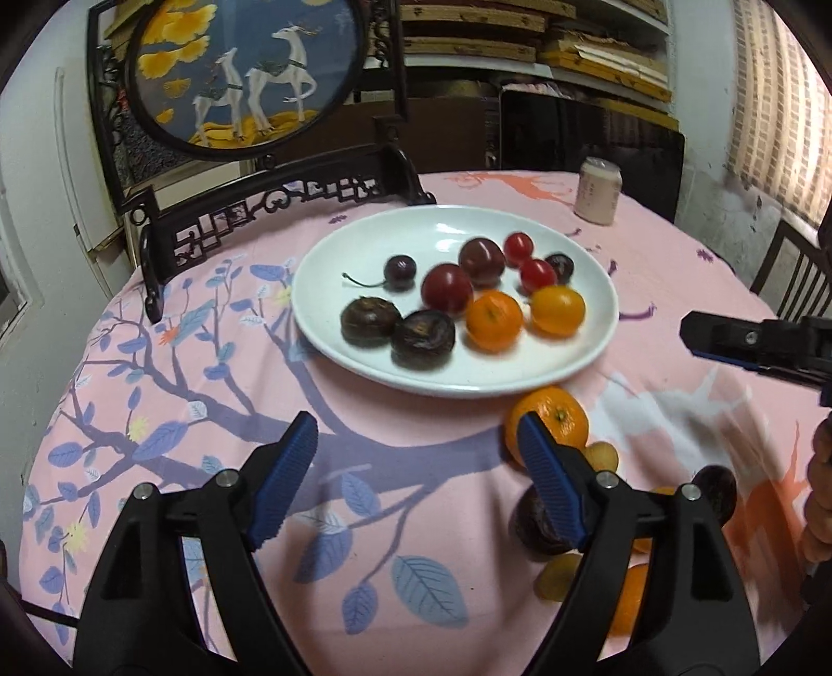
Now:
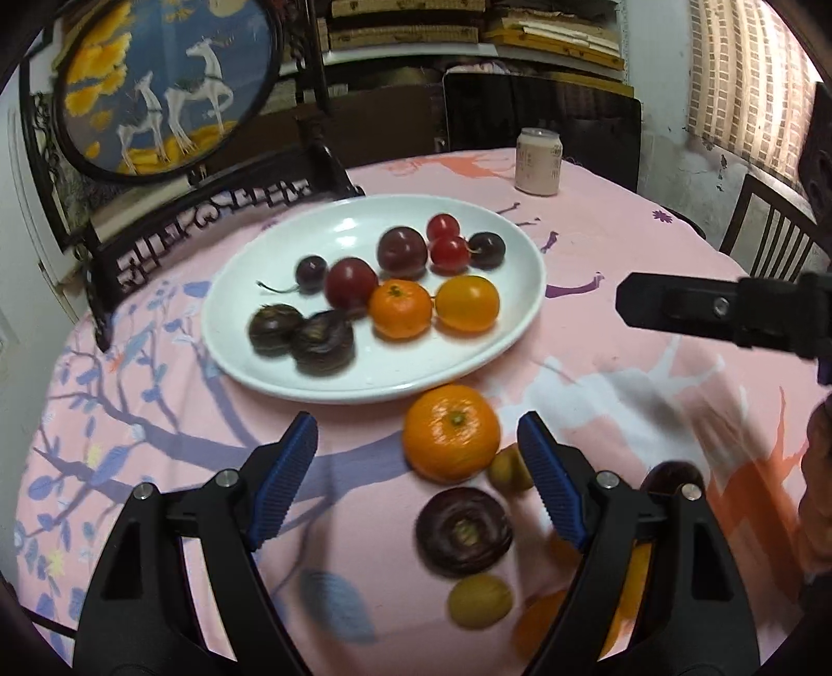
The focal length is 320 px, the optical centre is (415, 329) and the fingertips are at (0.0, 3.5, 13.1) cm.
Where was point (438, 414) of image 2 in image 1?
[544, 410]
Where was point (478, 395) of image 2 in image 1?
[573, 398]
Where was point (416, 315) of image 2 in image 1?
[510, 324]
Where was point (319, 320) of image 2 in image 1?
[420, 318]
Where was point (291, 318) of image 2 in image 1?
[388, 312]
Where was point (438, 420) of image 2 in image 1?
[544, 416]
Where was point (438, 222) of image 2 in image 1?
[515, 239]
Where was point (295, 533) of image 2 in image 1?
[392, 520]
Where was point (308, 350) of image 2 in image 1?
[413, 345]
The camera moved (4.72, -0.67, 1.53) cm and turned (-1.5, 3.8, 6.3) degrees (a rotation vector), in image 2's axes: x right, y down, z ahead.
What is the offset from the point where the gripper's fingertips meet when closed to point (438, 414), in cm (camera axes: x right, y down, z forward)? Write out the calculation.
In image 1: (544, 410)
Lens distortion: too large to triangulate
Estimated depth ≈ 13.2 cm
Right of the camera = (x − centre x) × depth ÷ focal length = (438 − 415) × 13.2 ÷ 320 = 0.9 cm
Down from the camera = (y − centre y) × depth ÷ focal length = (414 − 329) × 13.2 ÷ 320 = 3.5 cm
From the fingertips = (right, down, depth) − fingertips = (0.9, 3.5, 13.2) − (0.0, 3.5, 13.1) = (0.9, 0.0, 0.1) cm
Between the fingers? yes
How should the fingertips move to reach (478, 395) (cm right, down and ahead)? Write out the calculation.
In image 1: (573, 398)
Lens distortion: too large to triangulate
Estimated depth ≈ 14.1 cm
Right of the camera = (x − centre x) × depth ÷ focal length = (478 − 415) × 14.1 ÷ 320 = 2.8 cm
Down from the camera = (y − centre y) × depth ÷ focal length = (395 − 329) × 14.1 ÷ 320 = 2.9 cm
From the fingertips = (right, down, depth) − fingertips = (2.8, 2.9, 14.1) − (0.0, 3.5, 13.1) = (2.8, -0.6, 1.0) cm
Between the fingers? maybe
